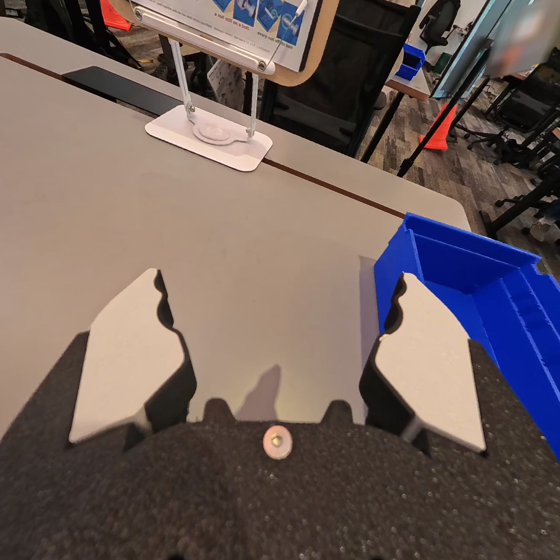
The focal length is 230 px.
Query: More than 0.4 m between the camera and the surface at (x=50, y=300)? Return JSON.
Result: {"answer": false}
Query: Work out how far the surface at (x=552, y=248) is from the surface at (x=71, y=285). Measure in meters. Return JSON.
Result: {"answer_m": 3.383}
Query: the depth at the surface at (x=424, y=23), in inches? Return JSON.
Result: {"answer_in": 186.2}
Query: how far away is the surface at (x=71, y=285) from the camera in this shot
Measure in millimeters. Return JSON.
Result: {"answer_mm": 259}
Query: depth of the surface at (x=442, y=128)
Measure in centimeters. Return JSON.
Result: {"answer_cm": 265.9}
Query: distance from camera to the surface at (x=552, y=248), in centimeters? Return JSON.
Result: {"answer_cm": 218.6}
